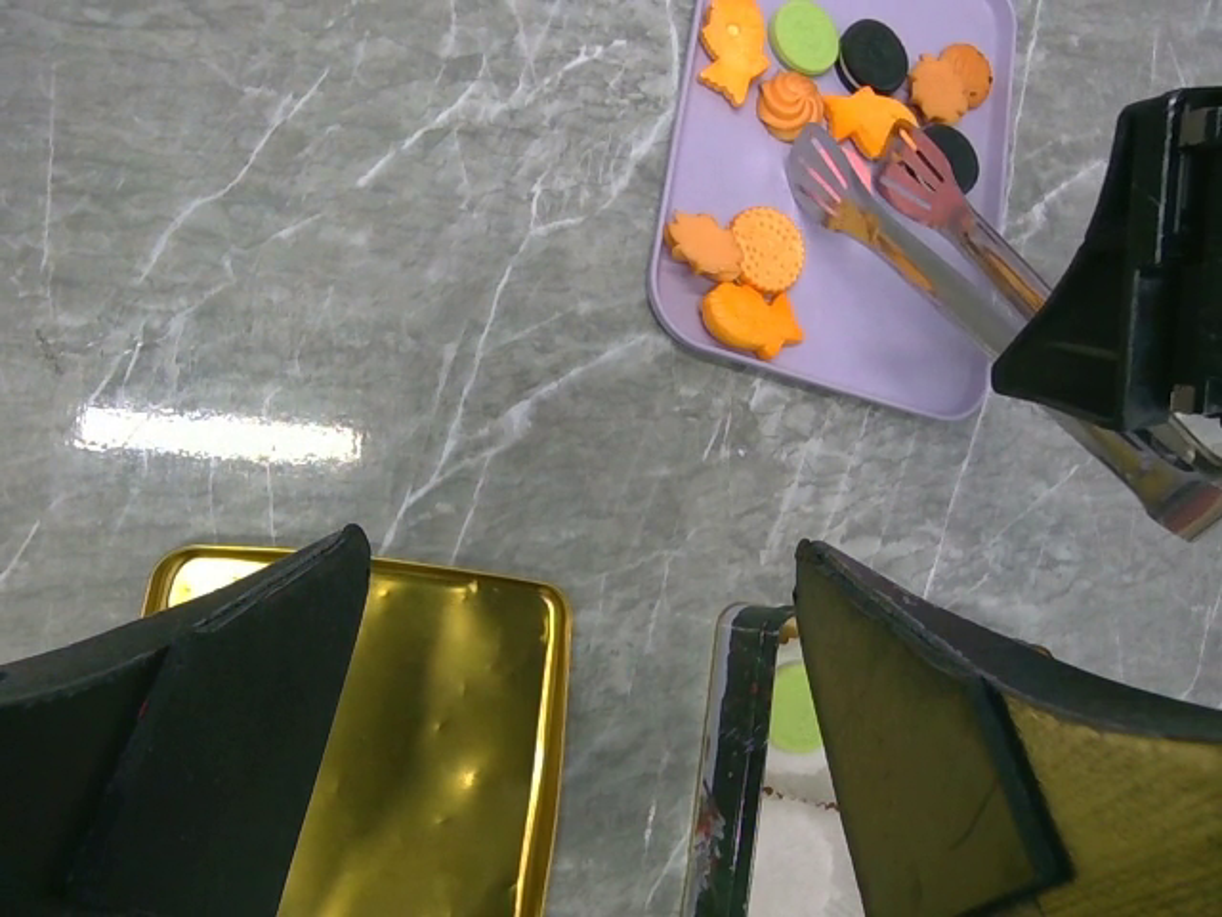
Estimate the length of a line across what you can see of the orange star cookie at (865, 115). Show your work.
True span ~ 3.0 cm
Edges: (851, 139), (878, 95)
Span in the image = sqrt((878 - 851)**2 + (139 - 95)**2) = 52 px
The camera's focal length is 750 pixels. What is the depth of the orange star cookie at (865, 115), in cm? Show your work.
Distance from the camera = focal length * true span / span in the image = 750 * 3.0 / 52 = 43.3 cm
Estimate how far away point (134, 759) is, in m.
0.077
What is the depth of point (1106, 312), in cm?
25.4
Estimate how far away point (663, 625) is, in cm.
37.3
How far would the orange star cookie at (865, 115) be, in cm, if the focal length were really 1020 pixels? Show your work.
Distance from the camera = focal length * true span / span in the image = 1020 * 3.0 / 52 = 58.8 cm
